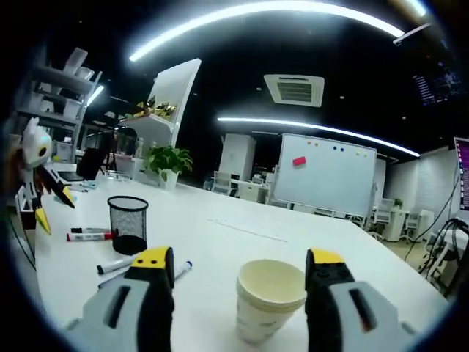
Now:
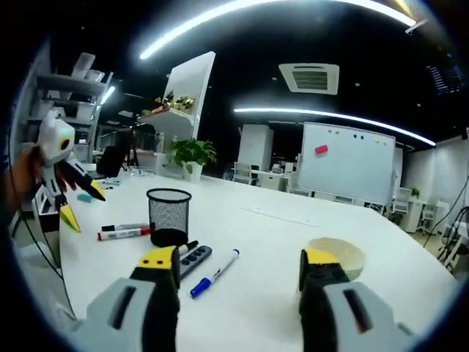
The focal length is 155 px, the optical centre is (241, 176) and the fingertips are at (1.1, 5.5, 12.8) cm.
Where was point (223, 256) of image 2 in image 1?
[178, 267]
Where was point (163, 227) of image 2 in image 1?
[121, 233]
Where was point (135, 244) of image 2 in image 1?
[99, 247]
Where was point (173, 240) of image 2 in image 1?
[132, 247]
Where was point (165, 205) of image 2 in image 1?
[123, 213]
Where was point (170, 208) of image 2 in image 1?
[128, 216]
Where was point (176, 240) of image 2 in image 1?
[135, 246]
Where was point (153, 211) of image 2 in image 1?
[113, 218]
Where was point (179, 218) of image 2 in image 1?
[138, 226]
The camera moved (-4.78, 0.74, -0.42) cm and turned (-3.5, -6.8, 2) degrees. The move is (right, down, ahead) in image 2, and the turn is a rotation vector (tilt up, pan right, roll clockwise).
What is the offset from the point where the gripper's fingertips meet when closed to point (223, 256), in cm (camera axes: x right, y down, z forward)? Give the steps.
In image 1: (178, 267)
Lens distortion: too large to triangulate
Estimated depth ~ 25.9 cm
Right of the camera ~ -3.3 cm
Down from the camera ~ 14.8 cm
From the fingertips = (right, down, depth) - fingertips = (-3.3, 14.8, 25.9) - (1.1, 5.5, 12.8) = (-4.4, 9.3, 13.1) cm
Between the fingers? no
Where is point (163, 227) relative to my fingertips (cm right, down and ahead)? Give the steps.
In image 1: (121, 233)
Lens distortion: too large to triangulate
Estimated depth ~ 23.5 cm
Right of the camera ~ -13.6 cm
Down from the camera ~ 8.9 cm
From the fingertips = (right, down, depth) - fingertips = (-13.6, 8.9, 23.5) - (1.1, 5.5, 12.8) = (-14.7, 3.4, 10.7) cm
Between the fingers? no
